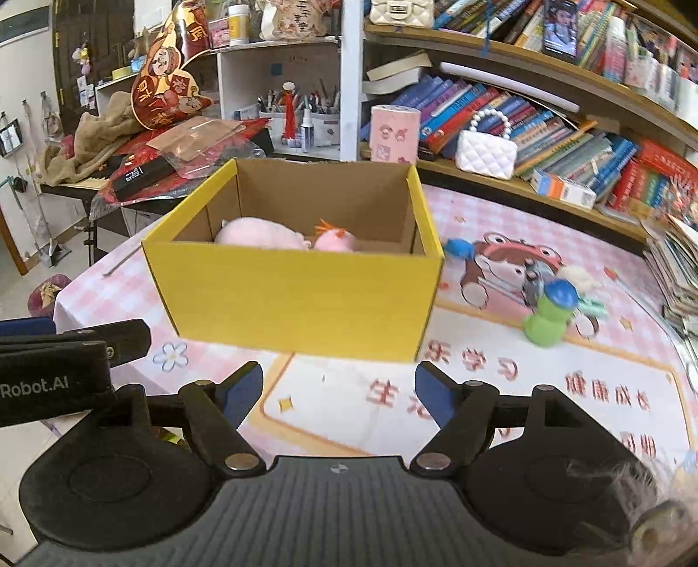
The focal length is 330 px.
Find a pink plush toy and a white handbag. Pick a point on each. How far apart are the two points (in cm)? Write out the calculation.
Pink plush toy: at (333, 239), depth: about 36.4 cm
White handbag: at (485, 154), depth: about 57.9 cm
Offset across the image: about 38.1 cm
Depth offset = 57.9 - 36.4 = 21.5 cm
Total distance = sqrt(offset across the image^2 + depth offset^2) = sqrt(38.1^2 + 21.5^2) = 43.7 cm
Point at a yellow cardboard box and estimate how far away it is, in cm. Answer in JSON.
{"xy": [364, 304], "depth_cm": 25.5}
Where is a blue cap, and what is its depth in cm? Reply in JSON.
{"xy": [561, 292], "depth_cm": 27.3}
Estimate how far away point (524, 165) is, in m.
0.59
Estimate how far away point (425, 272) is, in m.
0.23
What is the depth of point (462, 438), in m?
0.06
